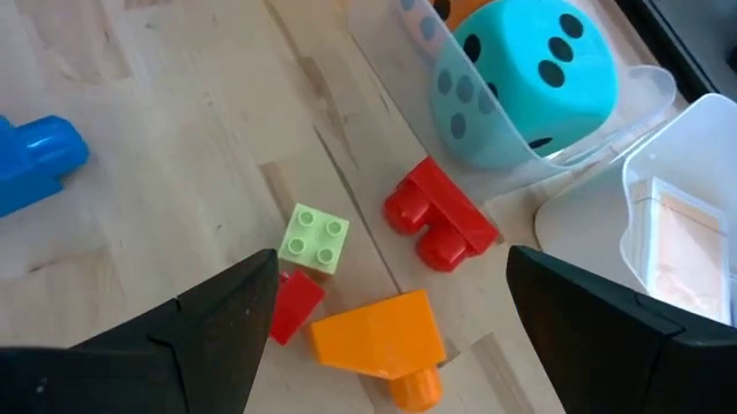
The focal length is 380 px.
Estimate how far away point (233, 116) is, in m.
0.232
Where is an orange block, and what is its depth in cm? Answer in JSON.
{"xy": [379, 334], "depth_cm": 18.4}
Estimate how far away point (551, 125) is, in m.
0.204
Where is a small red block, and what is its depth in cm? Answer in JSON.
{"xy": [294, 305], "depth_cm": 17.7}
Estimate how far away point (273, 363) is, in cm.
19.5
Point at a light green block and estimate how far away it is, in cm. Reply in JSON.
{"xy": [313, 237], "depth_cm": 20.2}
